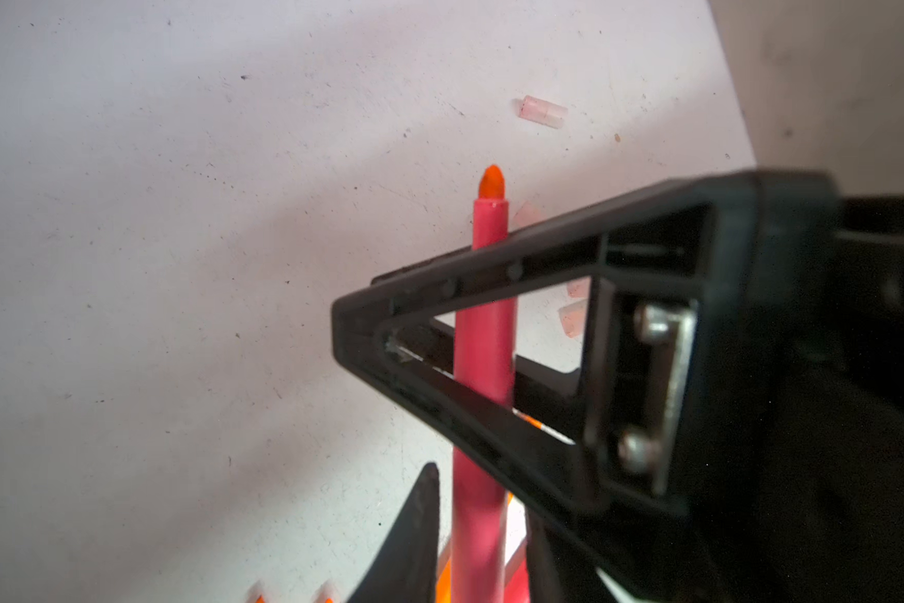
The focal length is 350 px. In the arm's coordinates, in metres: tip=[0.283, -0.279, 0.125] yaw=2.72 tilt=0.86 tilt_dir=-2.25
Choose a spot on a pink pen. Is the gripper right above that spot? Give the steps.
Pink pen: pixel (486, 494)
Where the gripper would land: (480, 483)
Error right in the picture ≈ -0.001 m
Error up in the picture ≈ 0.000 m
Picture right, in the arm's axes = (cos(yaw), sin(yaw)) = (cos(2.72), sin(2.72)) = (-0.912, 0.409)
Picture up, in the arm's axes = (-sin(yaw), cos(yaw)) = (-0.409, -0.912)
Move = error right × picture right + error up × picture up = -0.001 × (-0.912, 0.409) + 0.000 × (-0.409, -0.912) = (0.001, 0.000) m
Target = tip + move = (0.283, -0.279) + (0.001, 0.000) = (0.284, -0.279) m
Distance to move = √(0.001² + 0.000²) = 0.001 m
Lined up (within 0.02 m)? 0.001 < 0.02, so yes
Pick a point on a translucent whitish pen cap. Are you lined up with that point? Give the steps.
Translucent whitish pen cap: pixel (538, 110)
Where the gripper would land: (480, 483)
Error right in the picture ≈ 0.078 m
Error up in the picture ≈ 0.238 m
Picture right, in the arm's axes = (cos(yaw), sin(yaw)) = (cos(2.72), sin(2.72)) = (-0.912, 0.409)
Picture up, in the arm's axes = (-sin(yaw), cos(yaw)) = (-0.409, -0.912)
Move = error right × picture right + error up × picture up = 0.078 × (-0.912, 0.409) + 0.238 × (-0.409, -0.912) = (-0.168, -0.185) m
Target = tip + move = (0.283, -0.279) + (-0.168, -0.185) = (0.115, -0.464) m
Distance to move = √((-0.168)² + (-0.185)²) = 0.250 m
Lined up (within 0.02 m)? 0.250 ≥ 0.02, so no
